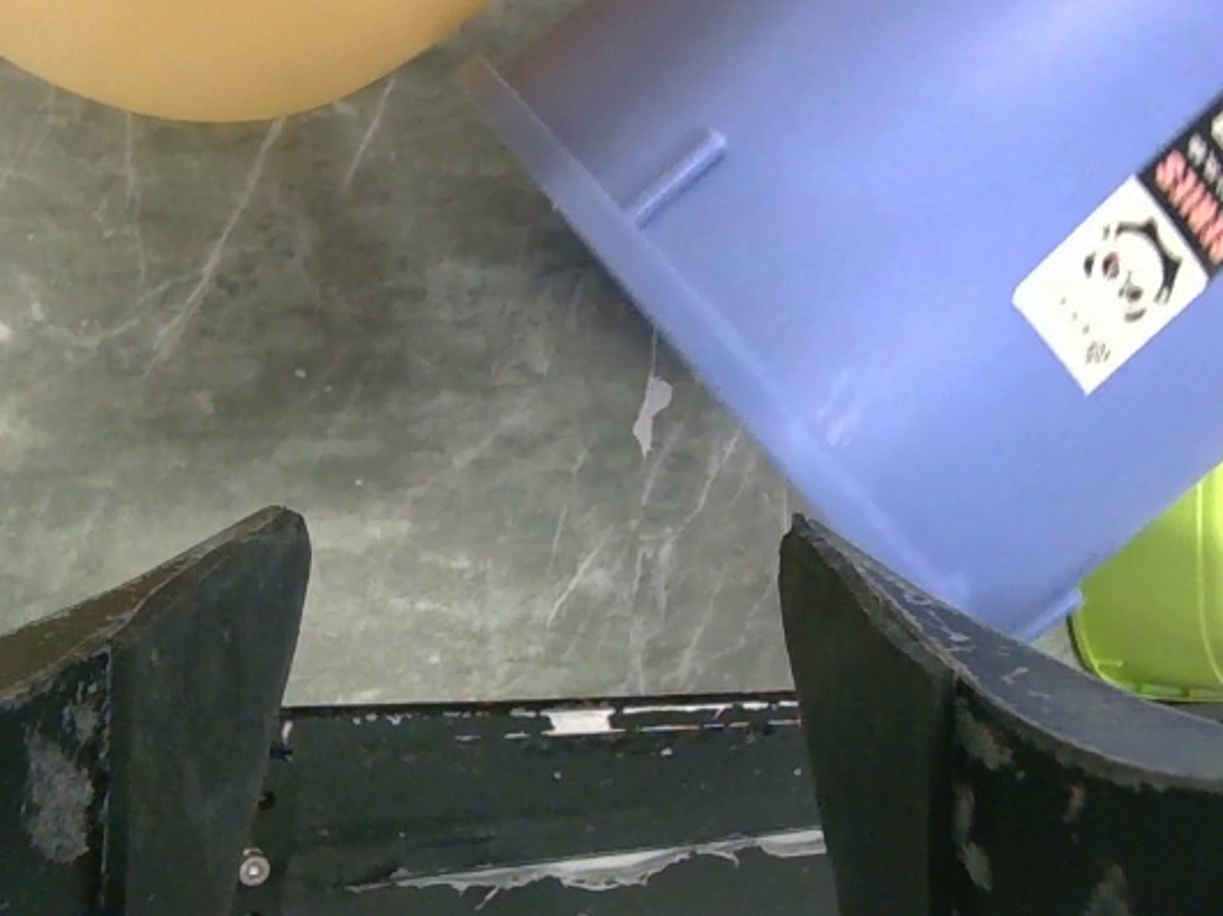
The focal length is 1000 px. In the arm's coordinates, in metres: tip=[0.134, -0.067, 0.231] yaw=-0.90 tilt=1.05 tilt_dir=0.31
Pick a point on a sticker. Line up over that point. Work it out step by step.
Sticker: pixel (1198, 236)
Where the gripper would land: (219, 492)
Gap right in the picture: about 0.144 m
Gap up in the picture: about 0.059 m
Picture right, in the arm's axes = (cos(yaw), sin(yaw)) = (cos(-0.90), sin(-0.90)) = (0.622, -0.783)
Picture up, in the arm's axes = (-sin(yaw), cos(yaw)) = (0.783, 0.622)
Move = gap right * picture right + gap up * picture up = 0.144 * (0.622, -0.783) + 0.059 * (0.783, 0.622) = (0.136, -0.076) m
Target = tip + move = (0.134, -0.067) + (0.136, -0.076) = (0.270, -0.143) m
Distance to move = sqrt(0.136^2 + (-0.076)^2) = 0.156 m
Lined up already (within 0.02 m)? 0.156 >= 0.02, so no
